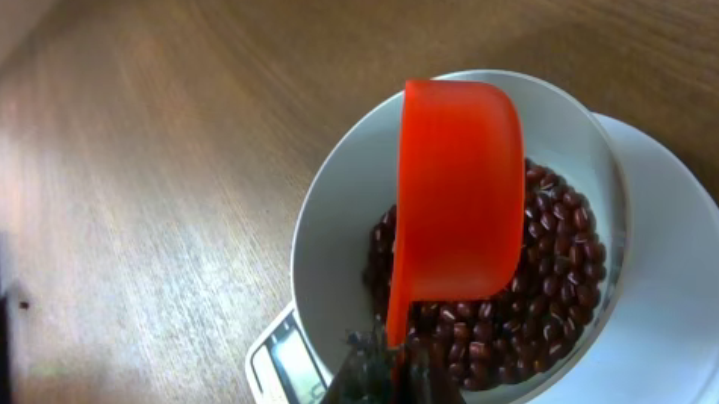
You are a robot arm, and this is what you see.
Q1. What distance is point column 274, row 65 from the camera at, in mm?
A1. Around 399 mm.

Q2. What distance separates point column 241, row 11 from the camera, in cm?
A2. It's roughly 46.3 cm from the lens.

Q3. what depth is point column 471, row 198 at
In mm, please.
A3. The camera is 101 mm from point column 471, row 198.

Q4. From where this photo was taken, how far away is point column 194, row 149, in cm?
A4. 41.3 cm or so.

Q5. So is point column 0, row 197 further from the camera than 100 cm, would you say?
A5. No

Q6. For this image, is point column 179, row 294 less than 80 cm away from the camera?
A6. Yes

